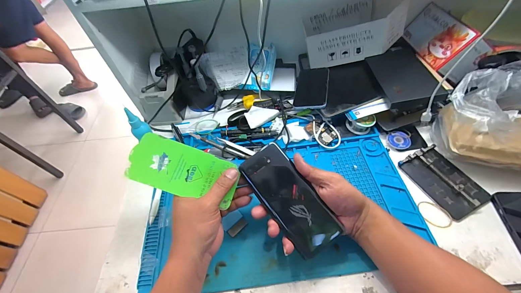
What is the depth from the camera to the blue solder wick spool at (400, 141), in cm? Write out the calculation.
Edge pixels: (387, 140), (411, 140)
Actual size parallel to the image plane ≈ 5.0 cm
Apparent size = 411 - 387 = 24 px
Focal length ≈ 230 px
Distance from the camera = focal length * actual size / apparent size = 230 * 5.0 / 24 = 47.9 cm
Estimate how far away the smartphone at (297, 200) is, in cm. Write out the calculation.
Edge pixels: (255, 154), (325, 245)
Actual size parallel to the image plane ≈ 17.2 cm
Apparent size = sqrt((325 - 255)^2 + (245 - 154)^2) = 115 px
Distance from the camera = focal length * actual size / apparent size = 230 * 17.2 / 115 = 34.4 cm
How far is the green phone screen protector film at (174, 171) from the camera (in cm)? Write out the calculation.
Edge pixels: (130, 151), (235, 189)
Actual size parallel to the image plane ≈ 16.7 cm
Apparent size = sqrt((235 - 130)^2 + (189 - 151)^2) = 112 px
Distance from the camera = focal length * actual size / apparent size = 230 * 16.7 / 112 = 34.3 cm
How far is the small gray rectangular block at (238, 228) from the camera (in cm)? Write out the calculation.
Edge pixels: (229, 235), (246, 220)
Actual size parallel to the image plane ≈ 4.0 cm
Apparent size = sqrt((246 - 229)^2 + (235 - 220)^2) = 23 px
Distance from the camera = focal length * actual size / apparent size = 230 * 4.0 / 23 = 40.0 cm
